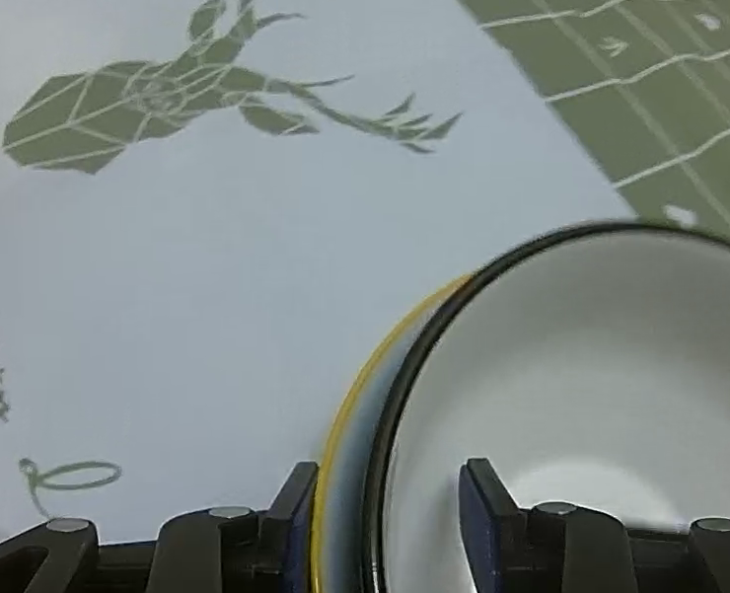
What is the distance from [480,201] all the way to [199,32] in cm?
12.6

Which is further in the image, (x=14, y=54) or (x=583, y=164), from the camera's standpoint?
(x=583, y=164)

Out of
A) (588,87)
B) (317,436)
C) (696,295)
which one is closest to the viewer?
(696,295)

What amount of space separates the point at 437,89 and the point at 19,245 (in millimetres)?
169

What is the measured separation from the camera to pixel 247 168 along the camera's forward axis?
0.795 ft

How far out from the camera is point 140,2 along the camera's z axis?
10.67 inches

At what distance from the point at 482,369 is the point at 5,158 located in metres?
0.166

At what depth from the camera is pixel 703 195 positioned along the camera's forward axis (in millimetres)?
299

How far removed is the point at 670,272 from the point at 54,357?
165 mm

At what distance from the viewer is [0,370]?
18.7 centimetres

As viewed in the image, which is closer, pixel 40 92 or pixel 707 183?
pixel 40 92

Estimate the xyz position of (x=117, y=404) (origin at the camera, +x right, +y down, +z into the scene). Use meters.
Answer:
(-0.067, 0.029, 0.192)

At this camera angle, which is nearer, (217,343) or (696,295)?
(696,295)

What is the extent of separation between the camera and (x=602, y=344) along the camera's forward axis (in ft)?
0.597

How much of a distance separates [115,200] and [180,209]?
0.82 inches

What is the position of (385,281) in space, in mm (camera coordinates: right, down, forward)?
(6, -5, 234)

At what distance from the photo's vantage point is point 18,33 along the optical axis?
9.79 inches

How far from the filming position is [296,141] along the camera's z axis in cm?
25.3

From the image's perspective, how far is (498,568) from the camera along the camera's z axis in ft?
0.342

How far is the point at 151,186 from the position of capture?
229 millimetres

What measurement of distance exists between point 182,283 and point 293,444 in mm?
58

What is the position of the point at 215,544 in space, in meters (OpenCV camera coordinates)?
(-0.020, 0.032, 0.091)

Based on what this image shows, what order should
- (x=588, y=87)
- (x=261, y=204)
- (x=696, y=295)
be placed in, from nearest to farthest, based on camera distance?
1. (x=696, y=295)
2. (x=261, y=204)
3. (x=588, y=87)
